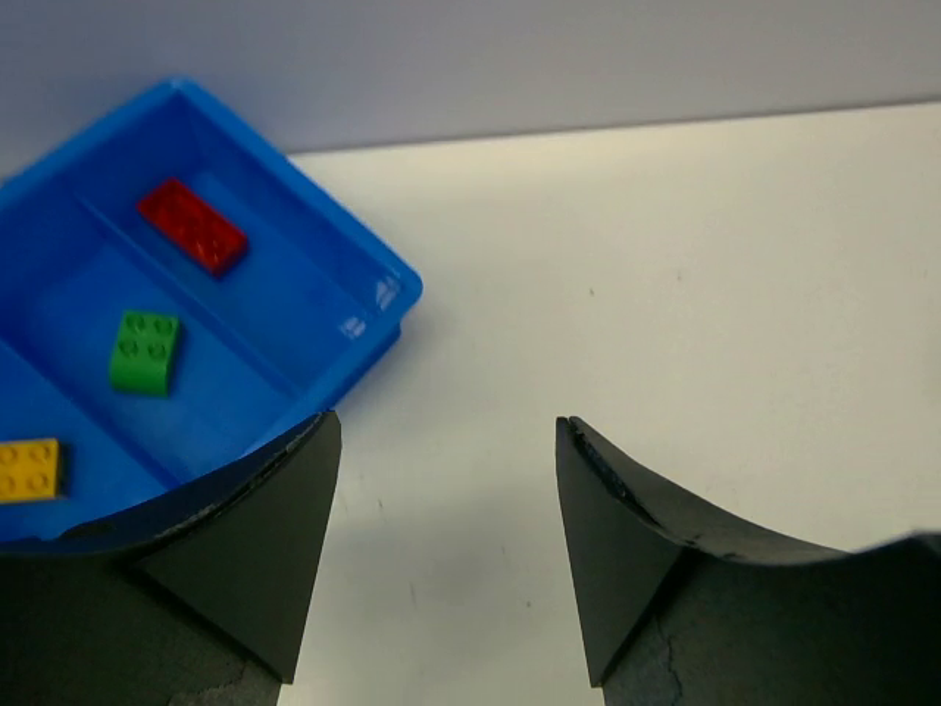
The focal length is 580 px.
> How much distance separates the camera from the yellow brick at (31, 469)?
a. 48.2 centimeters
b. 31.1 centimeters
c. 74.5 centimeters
b
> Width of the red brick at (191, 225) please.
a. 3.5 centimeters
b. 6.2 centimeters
a
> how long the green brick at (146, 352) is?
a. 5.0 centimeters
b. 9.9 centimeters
a
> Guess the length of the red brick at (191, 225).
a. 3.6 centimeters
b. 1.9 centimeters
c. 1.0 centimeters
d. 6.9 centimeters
d
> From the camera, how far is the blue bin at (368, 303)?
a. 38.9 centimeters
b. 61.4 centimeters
a
